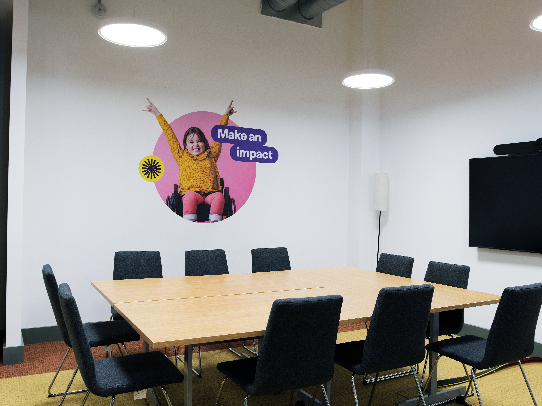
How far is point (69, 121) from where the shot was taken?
4830 mm

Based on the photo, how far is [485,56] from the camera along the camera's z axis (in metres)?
5.11

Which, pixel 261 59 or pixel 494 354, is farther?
pixel 261 59

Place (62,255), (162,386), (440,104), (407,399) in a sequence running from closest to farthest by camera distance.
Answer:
(162,386) → (407,399) → (62,255) → (440,104)

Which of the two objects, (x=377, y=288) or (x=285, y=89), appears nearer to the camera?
(x=377, y=288)

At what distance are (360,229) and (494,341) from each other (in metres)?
3.71

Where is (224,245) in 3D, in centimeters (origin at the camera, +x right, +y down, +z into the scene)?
(-61, 55, 569)

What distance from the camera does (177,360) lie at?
3.92 m

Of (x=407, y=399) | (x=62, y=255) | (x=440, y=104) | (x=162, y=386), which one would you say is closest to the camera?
(x=162, y=386)

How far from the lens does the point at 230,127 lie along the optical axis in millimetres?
5757

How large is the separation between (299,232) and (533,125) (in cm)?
315

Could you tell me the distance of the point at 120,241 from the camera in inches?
200

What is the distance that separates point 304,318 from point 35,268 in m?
3.65

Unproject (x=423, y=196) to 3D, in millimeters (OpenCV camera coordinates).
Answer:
(2041, -83, 5860)

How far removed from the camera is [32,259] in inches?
184

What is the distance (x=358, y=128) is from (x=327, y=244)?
1.80 metres

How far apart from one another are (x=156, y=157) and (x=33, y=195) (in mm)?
1402

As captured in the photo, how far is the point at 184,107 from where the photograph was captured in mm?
5458

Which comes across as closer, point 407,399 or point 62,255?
point 407,399

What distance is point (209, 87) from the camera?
18.5 feet

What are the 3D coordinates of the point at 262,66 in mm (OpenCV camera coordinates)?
(-116, -1879, 5999)

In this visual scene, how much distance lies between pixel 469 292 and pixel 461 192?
2072 millimetres

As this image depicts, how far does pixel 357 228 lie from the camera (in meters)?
6.48
